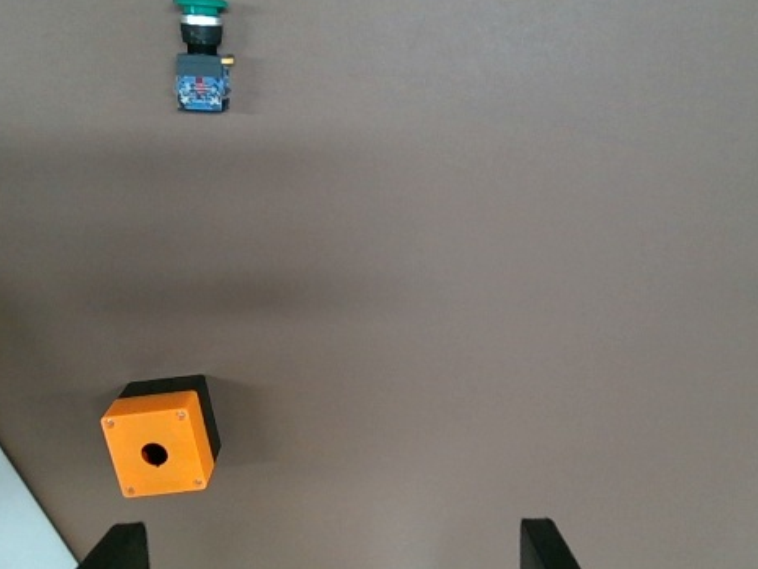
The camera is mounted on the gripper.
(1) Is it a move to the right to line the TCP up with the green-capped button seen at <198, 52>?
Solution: no
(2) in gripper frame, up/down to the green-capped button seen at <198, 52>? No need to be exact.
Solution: 0.21 meters up in the tool frame.
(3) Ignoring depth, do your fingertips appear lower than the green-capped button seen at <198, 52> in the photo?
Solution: Yes.
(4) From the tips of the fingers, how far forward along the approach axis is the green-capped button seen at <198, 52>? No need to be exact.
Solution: 0.32 meters more.
